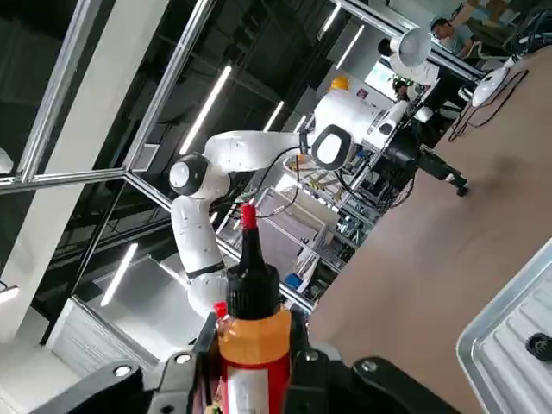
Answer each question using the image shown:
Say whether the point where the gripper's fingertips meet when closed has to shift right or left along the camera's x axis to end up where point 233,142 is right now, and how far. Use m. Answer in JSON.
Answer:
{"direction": "left", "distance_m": 0.097}

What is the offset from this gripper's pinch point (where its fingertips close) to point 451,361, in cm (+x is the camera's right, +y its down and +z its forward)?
(22.1, 13.2, 24.8)

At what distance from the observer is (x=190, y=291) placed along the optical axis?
0.851 meters

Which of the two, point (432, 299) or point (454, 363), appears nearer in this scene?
point (454, 363)

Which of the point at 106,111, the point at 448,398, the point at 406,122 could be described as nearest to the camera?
the point at 448,398

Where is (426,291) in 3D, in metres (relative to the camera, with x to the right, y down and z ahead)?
(0.263, 0.147, 0.586)

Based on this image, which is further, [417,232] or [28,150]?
[28,150]

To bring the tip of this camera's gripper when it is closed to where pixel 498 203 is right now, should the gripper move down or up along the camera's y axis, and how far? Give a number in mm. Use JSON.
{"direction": "up", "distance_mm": 62}

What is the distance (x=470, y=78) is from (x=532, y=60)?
32.1 cm

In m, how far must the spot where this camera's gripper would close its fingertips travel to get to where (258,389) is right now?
0.036

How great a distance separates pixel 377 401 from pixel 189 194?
0.787 meters

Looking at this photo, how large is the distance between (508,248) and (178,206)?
0.727 m

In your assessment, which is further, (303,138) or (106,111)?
(106,111)

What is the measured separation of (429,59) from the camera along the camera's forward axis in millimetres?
1174

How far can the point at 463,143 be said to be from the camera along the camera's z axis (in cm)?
96.8

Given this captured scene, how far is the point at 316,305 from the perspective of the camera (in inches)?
58.08

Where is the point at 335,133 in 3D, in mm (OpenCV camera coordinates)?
(119, -155, 689)

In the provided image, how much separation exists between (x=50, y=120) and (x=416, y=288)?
3.848 feet

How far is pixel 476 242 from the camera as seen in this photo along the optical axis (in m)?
0.535

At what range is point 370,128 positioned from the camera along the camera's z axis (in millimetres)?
658

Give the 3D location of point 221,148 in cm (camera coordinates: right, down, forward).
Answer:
(-13.7, -14.6, 81.9)

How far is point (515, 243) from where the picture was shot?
438 mm

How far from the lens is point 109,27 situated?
2.541m

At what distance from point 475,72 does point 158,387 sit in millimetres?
1428

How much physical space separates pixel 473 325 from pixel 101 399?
1.357ft

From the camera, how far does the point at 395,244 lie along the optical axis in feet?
3.149

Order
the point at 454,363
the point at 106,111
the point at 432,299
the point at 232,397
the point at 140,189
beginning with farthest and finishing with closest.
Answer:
the point at 106,111
the point at 140,189
the point at 432,299
the point at 454,363
the point at 232,397
